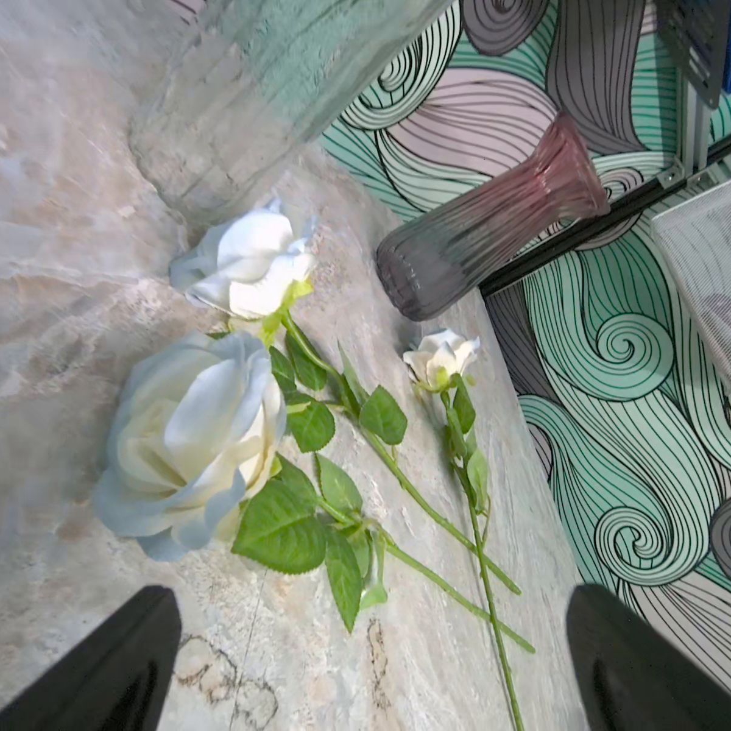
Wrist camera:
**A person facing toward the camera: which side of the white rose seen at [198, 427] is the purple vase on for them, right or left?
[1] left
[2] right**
1

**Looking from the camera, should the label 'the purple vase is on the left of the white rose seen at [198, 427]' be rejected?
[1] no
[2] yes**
2

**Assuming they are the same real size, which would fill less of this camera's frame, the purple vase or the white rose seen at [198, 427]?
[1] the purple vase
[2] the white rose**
1

